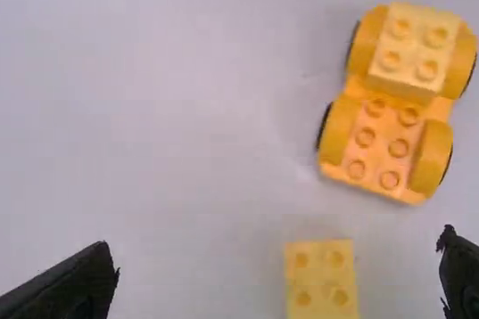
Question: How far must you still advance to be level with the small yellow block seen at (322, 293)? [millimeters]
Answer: 35 millimeters

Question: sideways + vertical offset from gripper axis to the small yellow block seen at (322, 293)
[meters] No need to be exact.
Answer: Right: 0.02 meters / down: 0.06 meters

